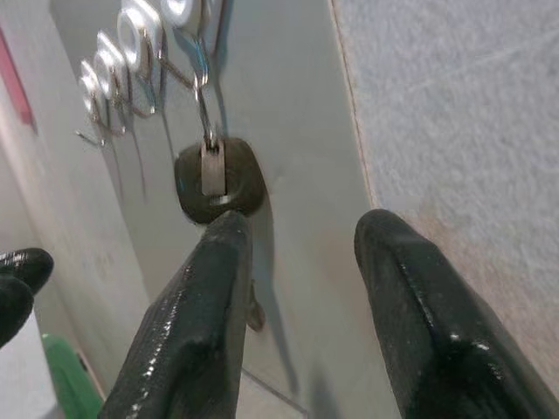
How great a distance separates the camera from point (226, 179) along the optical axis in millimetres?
132

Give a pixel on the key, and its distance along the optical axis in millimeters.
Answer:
[218,181], 132 millimeters

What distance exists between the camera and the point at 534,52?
0.063 m

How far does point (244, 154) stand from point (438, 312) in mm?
89

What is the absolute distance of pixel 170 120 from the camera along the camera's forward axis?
180mm

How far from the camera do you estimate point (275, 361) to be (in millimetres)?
174

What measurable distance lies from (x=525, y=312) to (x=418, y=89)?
0.179 feet

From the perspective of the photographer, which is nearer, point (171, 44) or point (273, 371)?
point (171, 44)

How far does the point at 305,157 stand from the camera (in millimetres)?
112

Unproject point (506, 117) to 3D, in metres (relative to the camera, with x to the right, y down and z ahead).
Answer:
(0.045, -0.018, 0.070)

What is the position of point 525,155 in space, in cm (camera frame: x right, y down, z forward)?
(4.9, -1.0, 6.9)

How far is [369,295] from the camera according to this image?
9.6 cm

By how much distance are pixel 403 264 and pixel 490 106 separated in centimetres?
3.7

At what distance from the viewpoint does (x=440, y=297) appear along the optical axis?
68mm

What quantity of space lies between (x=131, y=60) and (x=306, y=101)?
5.03 inches

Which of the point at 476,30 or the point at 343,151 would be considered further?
the point at 343,151

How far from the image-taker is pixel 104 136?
0.299 metres

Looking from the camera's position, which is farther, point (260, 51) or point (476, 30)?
point (260, 51)
